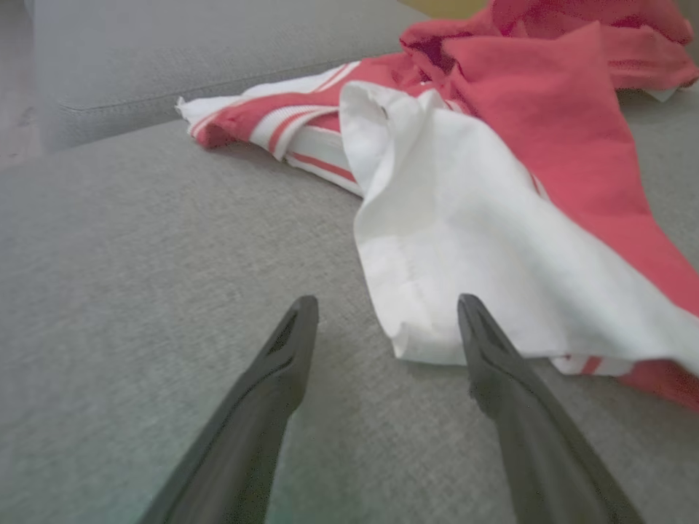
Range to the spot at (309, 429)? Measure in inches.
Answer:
The depth is 3.7 inches.
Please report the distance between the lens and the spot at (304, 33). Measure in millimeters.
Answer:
Somewhere near 450 millimeters.
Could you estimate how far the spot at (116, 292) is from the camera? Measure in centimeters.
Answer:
The spot at (116, 292) sits about 13.0 centimeters away.
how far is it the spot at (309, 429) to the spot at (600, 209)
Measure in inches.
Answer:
It comes to 5.5 inches.
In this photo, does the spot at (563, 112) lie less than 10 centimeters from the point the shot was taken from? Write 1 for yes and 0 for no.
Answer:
0
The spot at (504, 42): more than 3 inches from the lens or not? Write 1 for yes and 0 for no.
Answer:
1
